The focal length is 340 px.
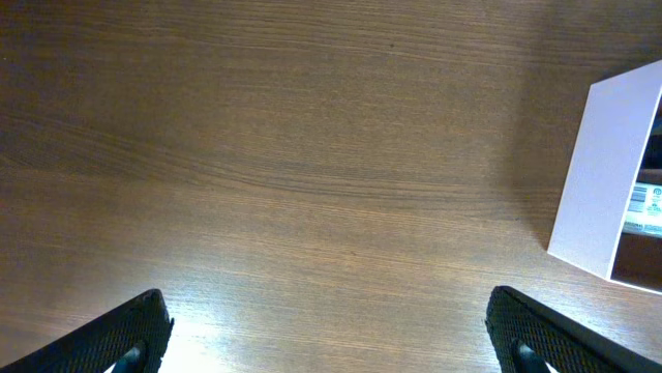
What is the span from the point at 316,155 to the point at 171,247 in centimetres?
21.7

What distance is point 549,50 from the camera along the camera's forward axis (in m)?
0.36

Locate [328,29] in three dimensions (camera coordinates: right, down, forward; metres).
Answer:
(-0.005, -0.182, 0.386)

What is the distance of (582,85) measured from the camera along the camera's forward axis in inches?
14.27

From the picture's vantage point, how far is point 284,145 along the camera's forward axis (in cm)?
39.9

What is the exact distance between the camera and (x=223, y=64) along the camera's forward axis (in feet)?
1.32

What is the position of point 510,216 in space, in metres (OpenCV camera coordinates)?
(0.201, 0.032, 0.378)

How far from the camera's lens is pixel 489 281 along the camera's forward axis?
38.4 cm

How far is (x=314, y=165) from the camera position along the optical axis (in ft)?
1.30

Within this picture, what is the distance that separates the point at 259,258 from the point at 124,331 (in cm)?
34.2

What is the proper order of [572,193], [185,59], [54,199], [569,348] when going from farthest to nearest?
[54,199] > [185,59] > [572,193] > [569,348]

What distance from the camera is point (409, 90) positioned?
38.1cm

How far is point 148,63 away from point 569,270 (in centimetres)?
55.3

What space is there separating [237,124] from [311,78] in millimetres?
105

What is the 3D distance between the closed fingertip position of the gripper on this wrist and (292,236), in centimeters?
31.5

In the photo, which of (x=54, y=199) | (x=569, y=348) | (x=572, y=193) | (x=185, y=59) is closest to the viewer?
(x=569, y=348)

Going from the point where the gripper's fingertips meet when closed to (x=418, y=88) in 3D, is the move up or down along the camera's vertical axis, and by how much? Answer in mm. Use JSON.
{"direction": "up", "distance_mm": 146}

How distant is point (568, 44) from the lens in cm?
36.2

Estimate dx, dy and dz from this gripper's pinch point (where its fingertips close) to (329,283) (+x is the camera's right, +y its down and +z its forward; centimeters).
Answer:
(-0.3, 8.1, 30.8)

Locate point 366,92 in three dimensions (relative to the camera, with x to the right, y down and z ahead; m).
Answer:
(0.039, -0.109, 0.386)

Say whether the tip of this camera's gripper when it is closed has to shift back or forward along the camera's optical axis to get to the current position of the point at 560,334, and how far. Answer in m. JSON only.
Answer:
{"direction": "back", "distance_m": 0.028}

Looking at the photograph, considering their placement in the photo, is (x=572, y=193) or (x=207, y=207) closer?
(x=572, y=193)

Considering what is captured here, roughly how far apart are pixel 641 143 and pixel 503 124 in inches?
4.84

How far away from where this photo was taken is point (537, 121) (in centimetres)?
36.9

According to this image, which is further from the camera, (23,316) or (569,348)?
(23,316)

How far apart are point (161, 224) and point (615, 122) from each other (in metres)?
0.50
